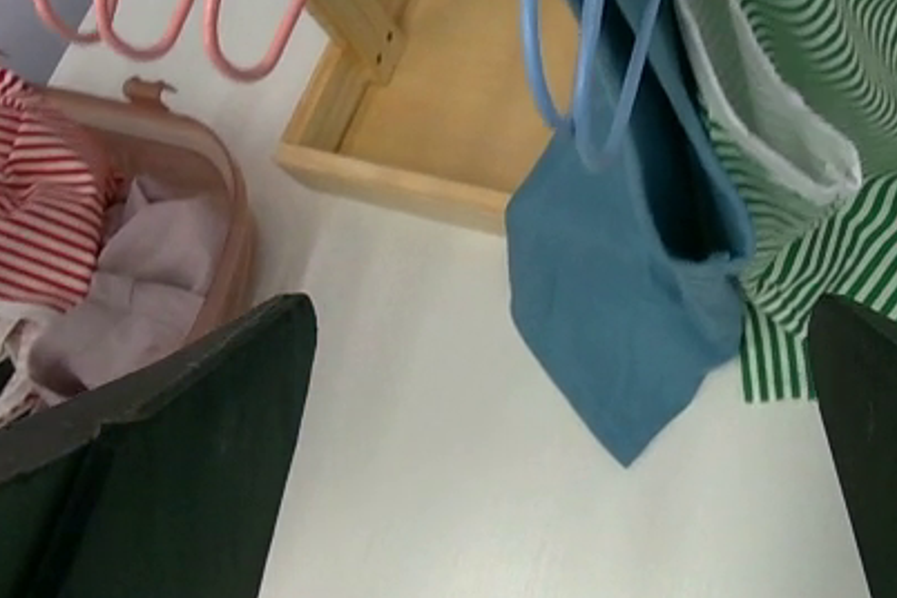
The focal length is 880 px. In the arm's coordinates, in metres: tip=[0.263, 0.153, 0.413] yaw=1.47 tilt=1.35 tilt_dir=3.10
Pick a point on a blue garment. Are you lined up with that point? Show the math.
Blue garment: pixel (641, 349)
Where the gripper would land if lowered vertically: (769, 547)
Error right in the image ~ -0.064 m
Error up in the image ~ 0.118 m
Image right, in the arm's axes = (cos(yaw), sin(yaw)) = (cos(1.47), sin(1.47)) = (0.101, 0.995)
Image up, in the arm's axes = (-sin(yaw), cos(yaw)) = (-0.995, 0.101)
Move = error right * image right + error up * image up = -0.064 * (0.101, 0.995) + 0.118 * (-0.995, 0.101) = (-0.124, -0.052) m
Goal = tip + move = (0.263, 0.153) + (-0.124, -0.052) = (0.139, 0.101) m
Distance to move = sqrt((-0.124)**2 + (-0.052)**2) = 0.134 m
Lined up (within 0.02 m)? 0.134 >= 0.02, so no
